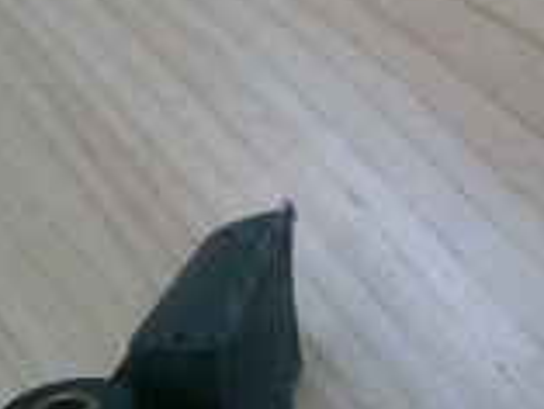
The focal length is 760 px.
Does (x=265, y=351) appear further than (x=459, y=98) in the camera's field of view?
No

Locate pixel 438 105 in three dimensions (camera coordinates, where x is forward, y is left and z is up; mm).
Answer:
(131, -30, 18)

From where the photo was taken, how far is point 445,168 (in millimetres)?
124

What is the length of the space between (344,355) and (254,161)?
0.130ft

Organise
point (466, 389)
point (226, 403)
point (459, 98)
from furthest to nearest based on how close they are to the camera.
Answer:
1. point (459, 98)
2. point (466, 389)
3. point (226, 403)

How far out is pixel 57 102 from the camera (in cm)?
15.0

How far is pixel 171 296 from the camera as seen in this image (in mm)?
75

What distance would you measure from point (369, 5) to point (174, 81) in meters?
0.040

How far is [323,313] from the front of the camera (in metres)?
0.115

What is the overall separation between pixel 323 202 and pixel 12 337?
52 mm

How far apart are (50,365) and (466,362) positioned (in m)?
0.062

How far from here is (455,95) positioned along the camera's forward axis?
0.132 meters

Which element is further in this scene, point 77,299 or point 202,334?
point 77,299

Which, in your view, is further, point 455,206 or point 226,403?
point 455,206

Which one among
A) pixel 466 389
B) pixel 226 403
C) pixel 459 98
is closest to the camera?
pixel 226 403

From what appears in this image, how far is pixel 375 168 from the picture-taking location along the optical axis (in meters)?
0.127

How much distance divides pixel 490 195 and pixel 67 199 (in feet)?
0.234

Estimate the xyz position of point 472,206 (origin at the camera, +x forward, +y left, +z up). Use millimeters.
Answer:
(119, -33, 0)

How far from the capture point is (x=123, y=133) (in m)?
0.143

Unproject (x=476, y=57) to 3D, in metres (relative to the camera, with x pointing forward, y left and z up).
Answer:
(0.136, -0.038, 0.027)

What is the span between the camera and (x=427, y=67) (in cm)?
13.7

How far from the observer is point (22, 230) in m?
0.135
